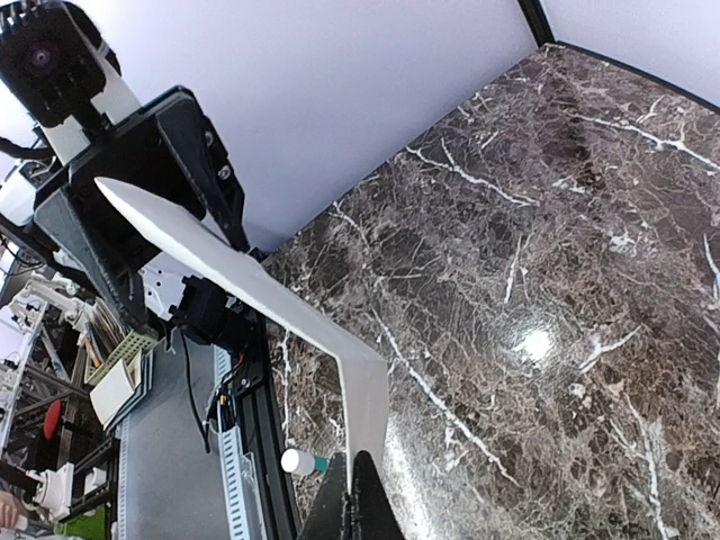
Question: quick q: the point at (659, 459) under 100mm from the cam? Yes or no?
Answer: no

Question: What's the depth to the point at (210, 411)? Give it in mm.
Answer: The point at (210, 411) lies at roughly 572mm from the camera.

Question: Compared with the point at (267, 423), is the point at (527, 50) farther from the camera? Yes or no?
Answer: yes

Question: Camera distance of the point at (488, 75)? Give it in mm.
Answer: Measured from the camera, the point at (488, 75) is 628mm away.

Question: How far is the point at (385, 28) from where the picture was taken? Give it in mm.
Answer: Looking through the camera, the point at (385, 28) is about 541mm away.

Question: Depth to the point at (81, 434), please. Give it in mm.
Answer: The camera is separated from the point at (81, 434) by 2403mm.

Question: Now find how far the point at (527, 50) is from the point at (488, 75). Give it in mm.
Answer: The point at (527, 50) lies at a distance from the point at (488, 75) of about 109mm.

